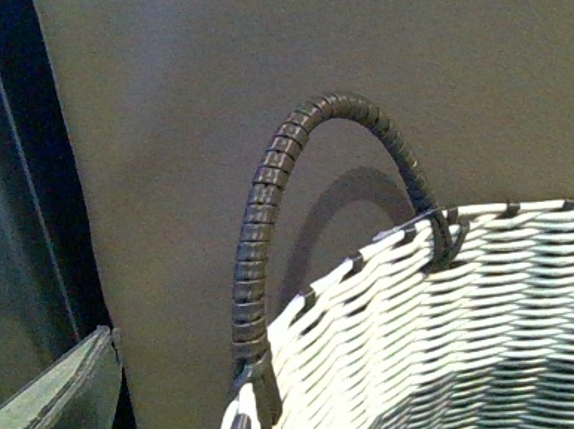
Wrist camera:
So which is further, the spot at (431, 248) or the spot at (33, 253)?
the spot at (33, 253)
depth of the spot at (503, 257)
approx. 31.9 cm
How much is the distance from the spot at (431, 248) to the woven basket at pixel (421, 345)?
approx. 6.5 cm
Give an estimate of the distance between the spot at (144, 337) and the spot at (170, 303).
approx. 3.6 cm
